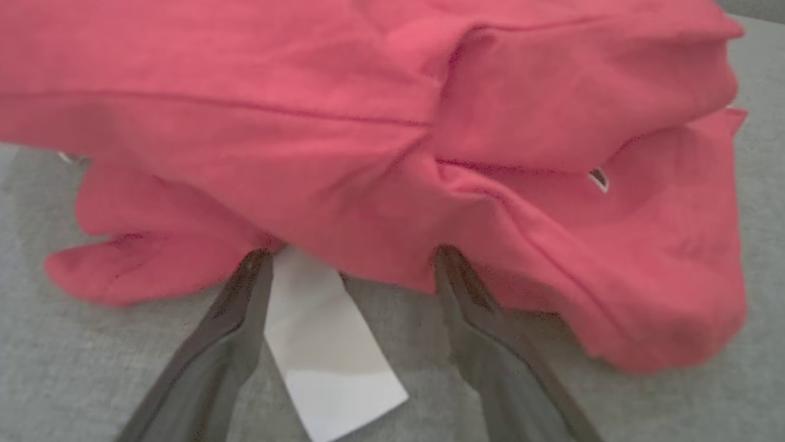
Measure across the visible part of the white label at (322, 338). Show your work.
True span ≈ 2.6 cm
Opposite edges: (276, 365), (362, 315)
Span in pixels = √((362 − 276)² + (365 − 315)²) = 99 px
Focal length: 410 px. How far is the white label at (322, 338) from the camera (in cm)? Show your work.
Distance from the camera = focal length × true span ÷ span in pixels = 410 × 2.6 ÷ 99 = 10.8 cm
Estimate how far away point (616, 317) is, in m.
0.085
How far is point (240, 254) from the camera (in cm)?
11.1
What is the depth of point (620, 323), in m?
0.086
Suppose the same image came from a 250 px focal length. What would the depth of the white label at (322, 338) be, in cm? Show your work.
Distance from the camera = focal length × true span ÷ span in pixels = 250 × 2.6 ÷ 99 = 6.6 cm
